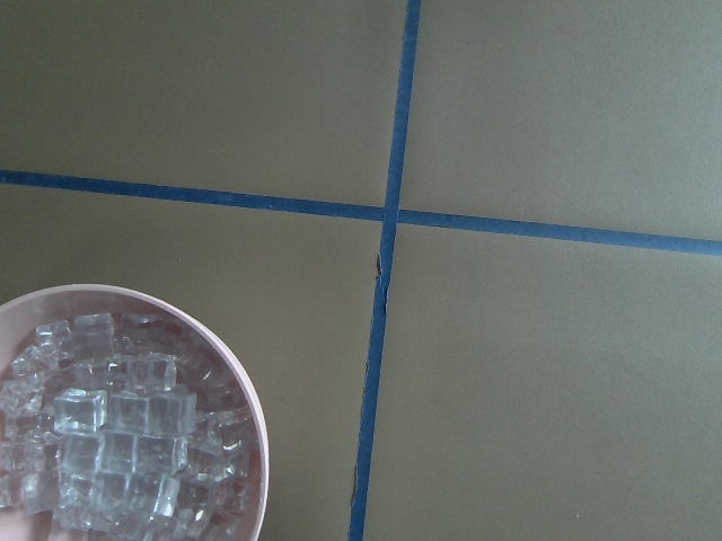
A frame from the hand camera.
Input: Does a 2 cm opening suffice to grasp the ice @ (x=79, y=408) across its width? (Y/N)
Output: N
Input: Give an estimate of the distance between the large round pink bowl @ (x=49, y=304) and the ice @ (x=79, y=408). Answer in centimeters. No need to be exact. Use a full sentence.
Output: The real-world distance between the large round pink bowl @ (x=49, y=304) and the ice @ (x=79, y=408) is approximately 7 cm.
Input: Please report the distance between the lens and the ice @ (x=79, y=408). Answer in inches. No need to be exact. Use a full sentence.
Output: The camera is separated from the ice @ (x=79, y=408) by 12 in.
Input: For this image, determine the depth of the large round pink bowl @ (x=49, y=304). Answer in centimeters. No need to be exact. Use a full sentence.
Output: From where the picture was taken, the large round pink bowl @ (x=49, y=304) is about 30 cm away.
